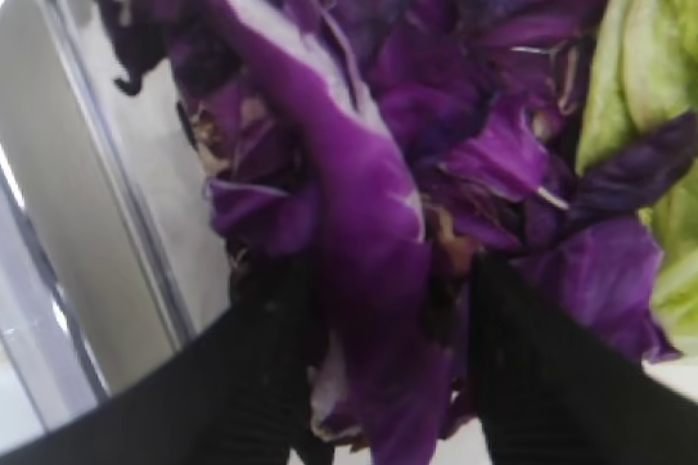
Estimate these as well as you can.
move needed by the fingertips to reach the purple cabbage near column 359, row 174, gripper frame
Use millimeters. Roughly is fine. 6 mm to the left, 26 mm up, 1 mm forward
